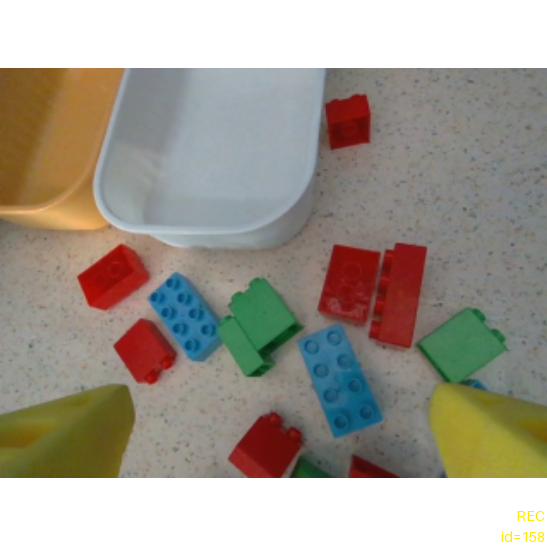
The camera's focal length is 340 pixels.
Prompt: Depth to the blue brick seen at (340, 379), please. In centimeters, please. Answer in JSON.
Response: {"estimate_cm": 20.8}

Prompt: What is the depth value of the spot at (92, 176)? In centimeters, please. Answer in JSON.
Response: {"estimate_cm": 24.8}

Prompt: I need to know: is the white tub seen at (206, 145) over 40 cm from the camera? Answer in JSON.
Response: {"estimate": false}

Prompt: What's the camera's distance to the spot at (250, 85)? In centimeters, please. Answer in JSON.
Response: {"estimate_cm": 31.7}

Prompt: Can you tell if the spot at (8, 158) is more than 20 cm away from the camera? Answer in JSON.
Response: {"estimate": true}

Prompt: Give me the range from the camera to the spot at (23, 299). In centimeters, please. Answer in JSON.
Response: {"estimate_cm": 31.3}

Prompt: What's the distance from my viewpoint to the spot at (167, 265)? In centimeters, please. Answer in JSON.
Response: {"estimate_cm": 28.5}

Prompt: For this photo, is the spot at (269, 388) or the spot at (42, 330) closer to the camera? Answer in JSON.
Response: {"estimate": "spot at (269, 388)"}

